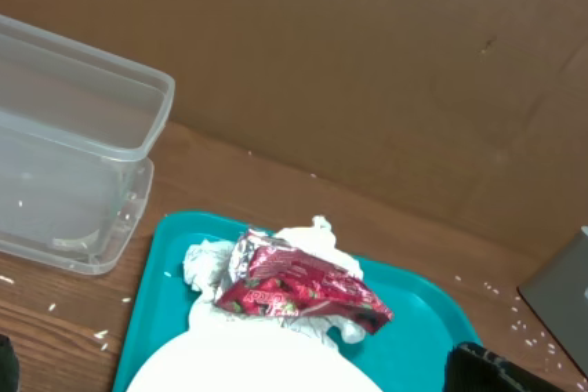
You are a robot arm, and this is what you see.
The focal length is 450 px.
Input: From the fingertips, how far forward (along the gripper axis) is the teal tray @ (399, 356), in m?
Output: 0.201 meters
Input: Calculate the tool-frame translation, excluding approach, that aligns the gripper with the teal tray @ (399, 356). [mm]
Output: right by 135 millimeters, down by 202 millimeters
